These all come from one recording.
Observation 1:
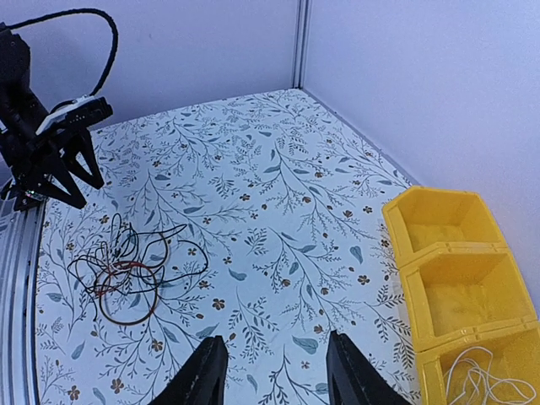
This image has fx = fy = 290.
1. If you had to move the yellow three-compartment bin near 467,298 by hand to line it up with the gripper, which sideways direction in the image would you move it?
left
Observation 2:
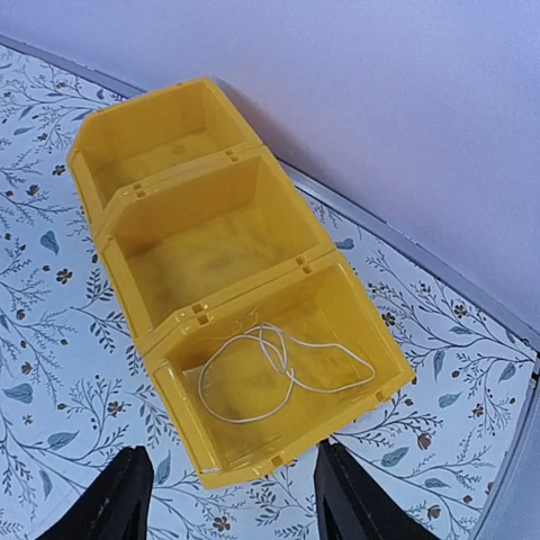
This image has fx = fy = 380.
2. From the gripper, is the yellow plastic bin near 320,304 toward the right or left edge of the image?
right
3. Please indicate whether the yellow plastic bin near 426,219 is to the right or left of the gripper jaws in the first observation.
right
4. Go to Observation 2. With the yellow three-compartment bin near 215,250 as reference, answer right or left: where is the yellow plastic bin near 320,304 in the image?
right
